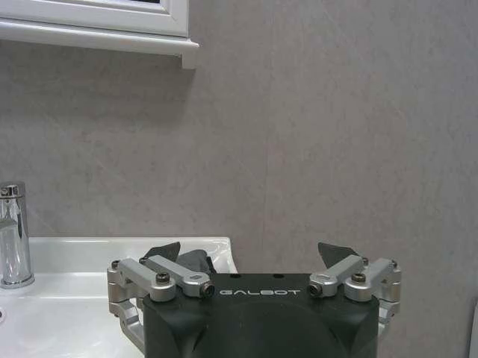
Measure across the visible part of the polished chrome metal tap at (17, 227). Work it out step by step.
Physical span ≈ 19.3 cm
Edges: (17, 182), (17, 287)
Span in the image = 287 - 182 = 105 px
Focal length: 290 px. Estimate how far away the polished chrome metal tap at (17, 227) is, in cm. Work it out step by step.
Depth = focal length · physical span / span in the image = 290 · 19.3 / 105 = 53.3 cm
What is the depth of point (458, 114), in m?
0.711
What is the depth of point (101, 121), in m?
0.591
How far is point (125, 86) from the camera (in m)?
0.592
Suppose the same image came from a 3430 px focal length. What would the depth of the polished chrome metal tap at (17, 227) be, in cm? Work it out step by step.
Depth = focal length · physical span / span in the image = 3430 · 19.3 / 105 = 630.5 cm
